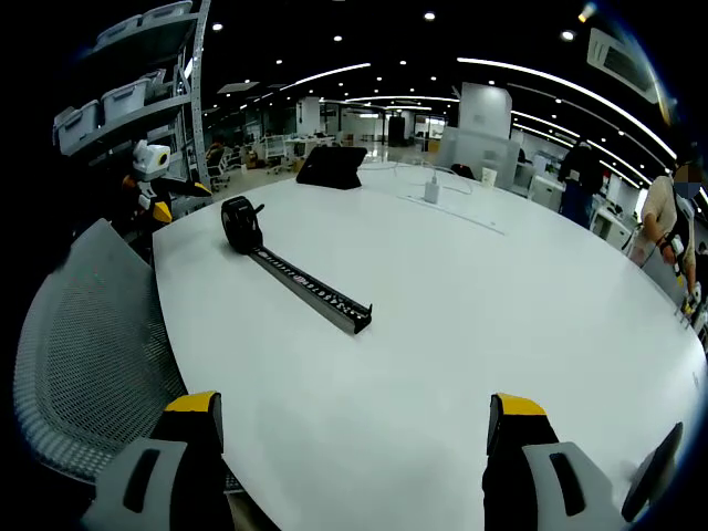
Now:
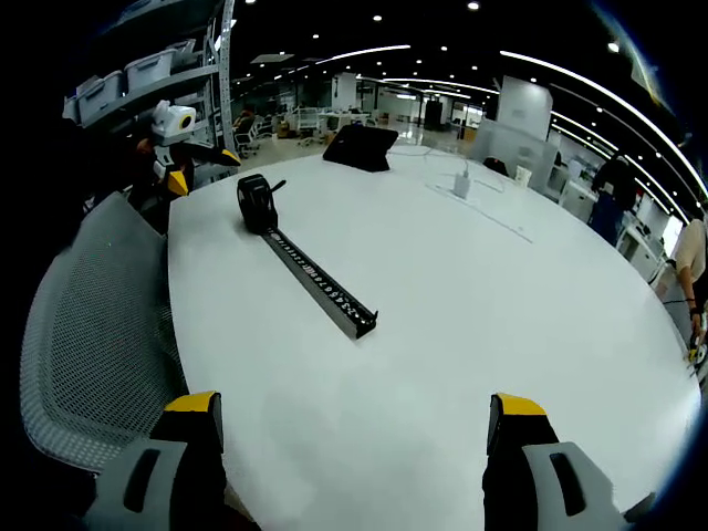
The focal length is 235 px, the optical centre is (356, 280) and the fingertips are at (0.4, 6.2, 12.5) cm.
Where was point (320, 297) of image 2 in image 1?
[313, 301]
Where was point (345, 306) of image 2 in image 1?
[340, 306]
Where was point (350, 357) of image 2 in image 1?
[347, 353]
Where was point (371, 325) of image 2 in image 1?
[367, 319]
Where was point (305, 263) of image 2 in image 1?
[296, 274]
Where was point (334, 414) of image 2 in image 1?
[333, 413]
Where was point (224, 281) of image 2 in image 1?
[216, 297]
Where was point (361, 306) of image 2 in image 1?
[355, 304]
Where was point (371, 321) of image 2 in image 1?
[367, 315]
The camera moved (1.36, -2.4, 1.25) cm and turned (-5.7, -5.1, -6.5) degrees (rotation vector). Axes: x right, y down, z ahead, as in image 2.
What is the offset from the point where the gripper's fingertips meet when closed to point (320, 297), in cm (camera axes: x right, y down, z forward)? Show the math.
Same point in image 1: (313, 301)
Lens distortion: small
Corrected for the turn = (313, 301) rotated by (5.7, 5.1, 6.5) degrees = (334, 274)
Shift in y = 274 - 297 = -23 px
Pixels from centre = 274 - 280 = -6 px
Depth = (focal length · move down - pixels from centre · move ahead) / shift = (235 · (-2.4) - (-6) · 1.25) / (-23) = (-564 - (-7.5)) / (-23) = -556.5 / (-23) = 24.2 cm
Right of the camera = (x - centre x) · depth / focal length = (320 - 356) · 24.2 / 235 = -3.7 cm
Down from the camera = (y - centre y) · depth / focal length = (297 - 280) · 24.2 / 235 = 1.8 cm
Offset = (right, down, depth) - fingertips = (-3.7, 1.8, 24.2) - (0.4, 6.2, 12.5) = (-4.1, -4.4, 11.7) cm
Is that point where the fingertips would close? no
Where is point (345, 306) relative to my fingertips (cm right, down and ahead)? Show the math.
Same point in image 1: (340, 306)
Lens distortion: small
Corrected for the turn = (340, 306) rotated by (5.7, 5.1, 6.5) degrees = (359, 282)
Shift in y = 282 - 306 = -24 px
Pixels from centre = 282 - 280 = 2 px
Depth = (focal length · move down - pixels from centre · move ahead) / shift = (235 · (-2.4) - 2 · 1.25) / (-24) = (-564 - 2.5) / (-24) = -566.5 / (-24) = 23.6 cm
Right of the camera = (x - centre x) · depth / focal length = (345 - 356) · 23.6 / 235 = -1.1 cm
Down from the camera = (y - centre y) · depth / focal length = (306 - 280) · 23.6 / 235 = 2.6 cm
Offset = (right, down, depth) - fingertips = (-1.1, 2.6, 23.6) - (0.4, 6.2, 12.5) = (-1.5, -3.6, 11.1) cm
Is that point where the fingertips would close? no
